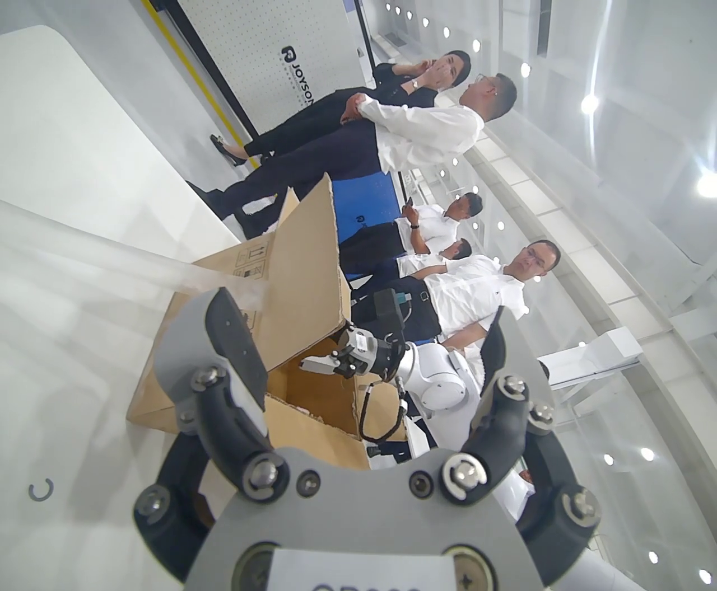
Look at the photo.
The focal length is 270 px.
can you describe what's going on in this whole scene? a grey and black gripper is in the foreground, with an open cardboard box on a white surface and another robot arm next to it. several people, mostly in white shirts and dark trousers, are standing in the background of a bright room. the view is tilted, so everyone looks like they're leaning sideways.
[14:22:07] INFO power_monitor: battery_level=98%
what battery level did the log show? 98%
What is the depth value of the box located at (297, 291)? Answer in a sentence. Its depth is about 260 millimetres.
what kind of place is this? it's a bright, white indoor space with lots of ceiling lights, like a showroom or exhibition area.
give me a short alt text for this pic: a gripper's view of an open cardboard box and a robot arm, with people in white shirts standing around.
Let me know the depth of the spot at pixel (133, 536). Tell me briefly. 237 millimetres or so.
What is the depth value of the spot at pixel (490, 442)? Answer in a sentence. I'd estimate 66 millimetres.
In terms of distance from the camera, does the spot at pixel (520, 409) exceed the spot at pixel (249, 169)? Return a boolean. False
